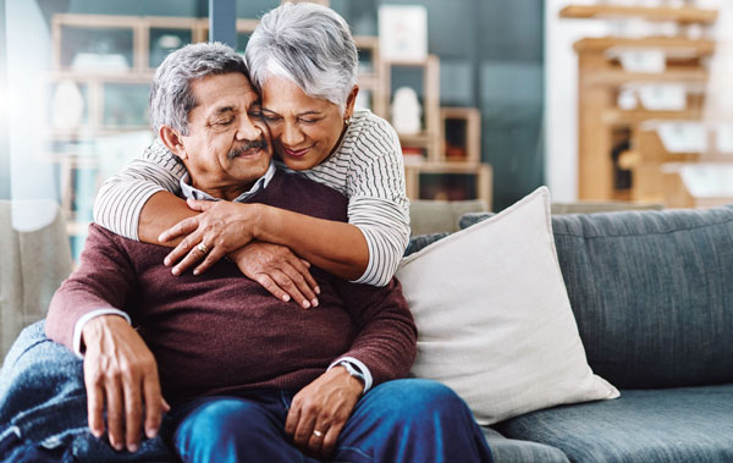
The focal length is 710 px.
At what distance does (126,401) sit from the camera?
106 centimetres

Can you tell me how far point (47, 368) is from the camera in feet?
3.71

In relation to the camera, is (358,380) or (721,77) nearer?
(358,380)

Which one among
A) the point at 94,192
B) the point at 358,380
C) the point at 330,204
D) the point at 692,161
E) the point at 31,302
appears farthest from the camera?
the point at 692,161

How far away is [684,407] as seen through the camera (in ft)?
4.97

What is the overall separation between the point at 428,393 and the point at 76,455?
55 cm

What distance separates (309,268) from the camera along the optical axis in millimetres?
1370

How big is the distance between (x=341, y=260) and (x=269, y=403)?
0.29m

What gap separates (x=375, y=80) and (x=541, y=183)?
166 cm

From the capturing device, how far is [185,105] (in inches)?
54.9

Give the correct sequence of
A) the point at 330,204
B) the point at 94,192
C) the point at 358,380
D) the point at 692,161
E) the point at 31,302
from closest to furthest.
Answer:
1. the point at 358,380
2. the point at 330,204
3. the point at 31,302
4. the point at 94,192
5. the point at 692,161

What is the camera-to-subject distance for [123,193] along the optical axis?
1.35 meters

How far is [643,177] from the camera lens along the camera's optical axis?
5.36 m

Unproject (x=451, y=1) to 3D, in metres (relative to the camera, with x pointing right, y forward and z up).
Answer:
(0.70, 5.82, 1.89)

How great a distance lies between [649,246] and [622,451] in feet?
2.16

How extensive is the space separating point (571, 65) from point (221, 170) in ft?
16.7

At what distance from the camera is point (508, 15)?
588cm

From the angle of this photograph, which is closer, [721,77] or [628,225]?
[628,225]

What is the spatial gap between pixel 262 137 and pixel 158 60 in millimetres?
3582

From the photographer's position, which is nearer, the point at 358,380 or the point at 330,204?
the point at 358,380

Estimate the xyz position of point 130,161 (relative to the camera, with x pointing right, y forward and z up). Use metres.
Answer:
(-0.51, 1.51, 0.15)

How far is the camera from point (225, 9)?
2119 mm

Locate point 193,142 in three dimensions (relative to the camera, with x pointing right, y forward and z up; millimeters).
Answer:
(-346, 1413, 179)
